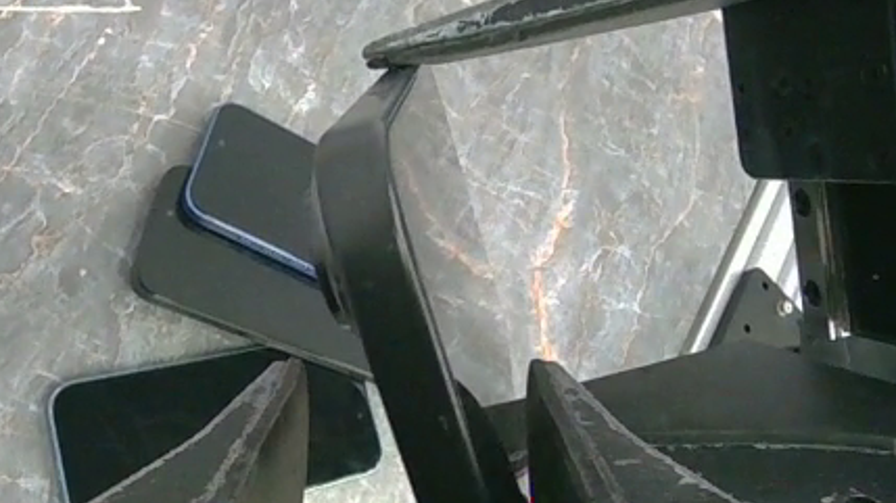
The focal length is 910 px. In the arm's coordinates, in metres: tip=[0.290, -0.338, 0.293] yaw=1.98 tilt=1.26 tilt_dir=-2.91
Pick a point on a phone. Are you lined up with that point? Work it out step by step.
Phone: at (249, 190)
Where the gripper would land if it went straight down: (109, 499)
Offset right in the image ≈ 0.047 m
Offset up in the image ≈ 0.144 m
Image right, in the arm's axes = (cos(yaw), sin(yaw)) = (cos(1.98), sin(1.98)) = (-0.398, 0.917)
Image up, in the arm's axes = (-sin(yaw), cos(yaw)) = (-0.917, -0.398)
Move = offset right · image right + offset up · image up = 0.047 · (-0.398, 0.917) + 0.144 · (-0.917, -0.398) = (-0.151, -0.014) m
Target = tip + move = (0.290, -0.338) + (-0.151, -0.014) = (0.139, -0.352) m
Distance to move = √((-0.151)² + (-0.014)²) = 0.152 m
Lined up (within 0.02 m)? 0.152 ≥ 0.02, so no
